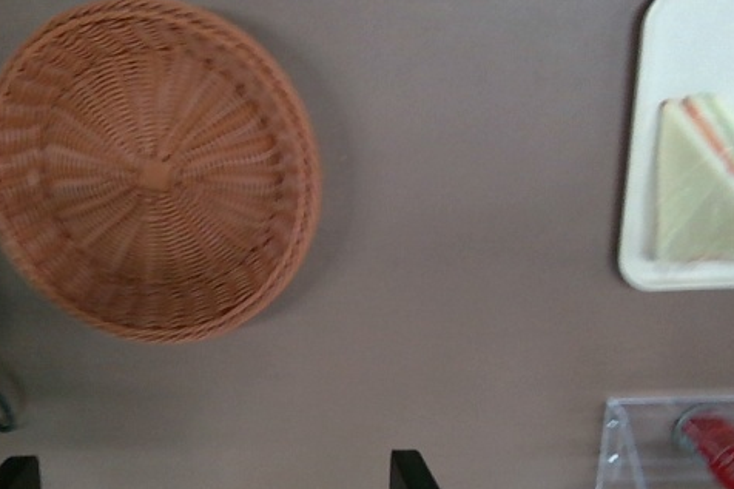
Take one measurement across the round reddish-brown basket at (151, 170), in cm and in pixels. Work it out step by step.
True size: about 28.9 cm
Edge pixels: (76, 316), (223, 20)
Size in the image = sqrt((223 - 76)^2 + (316 - 20)^2) = 330 px
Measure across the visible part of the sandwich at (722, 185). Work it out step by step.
True size: about 14.1 cm
Edge pixels: (722, 104), (722, 259)
Size in the image = 259 - 104 = 155 px
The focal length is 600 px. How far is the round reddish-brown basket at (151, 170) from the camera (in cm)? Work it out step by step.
Distance from the camera = focal length * true size / size in the image = 600 * 28.9 / 330 = 52.5 cm
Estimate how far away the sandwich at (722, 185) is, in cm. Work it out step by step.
Distance from the camera = focal length * true size / size in the image = 600 * 14.1 / 155 = 54.6 cm
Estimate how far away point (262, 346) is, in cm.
60.3
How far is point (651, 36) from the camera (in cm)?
49.2
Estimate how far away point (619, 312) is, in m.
0.572
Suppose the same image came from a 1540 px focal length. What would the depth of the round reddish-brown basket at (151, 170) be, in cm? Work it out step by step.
Distance from the camera = focal length * true size / size in the image = 1540 * 28.9 / 330 = 134.9 cm
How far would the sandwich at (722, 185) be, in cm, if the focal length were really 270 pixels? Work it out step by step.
Distance from the camera = focal length * true size / size in the image = 270 * 14.1 / 155 = 24.6 cm
